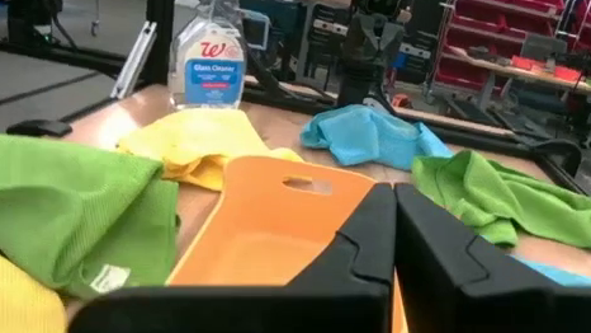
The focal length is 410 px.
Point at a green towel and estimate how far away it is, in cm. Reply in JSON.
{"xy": [61, 203], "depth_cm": 27.9}
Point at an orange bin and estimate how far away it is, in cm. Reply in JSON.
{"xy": [289, 200], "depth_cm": 37.4}
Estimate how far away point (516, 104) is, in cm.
363.7
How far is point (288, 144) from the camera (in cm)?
60.4
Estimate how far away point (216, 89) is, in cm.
63.8
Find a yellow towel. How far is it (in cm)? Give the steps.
Position in the image: (195, 139)
Edge pixels: (118, 145), (294, 152)
Size in pixels = sqrt((294 - 118)^2 + (152 - 145)^2) = 176 px
Real size ≈ 19.4 cm
Distance = focal length * real size / size in pixels = 410 * 19.4 / 176 = 45.2 cm
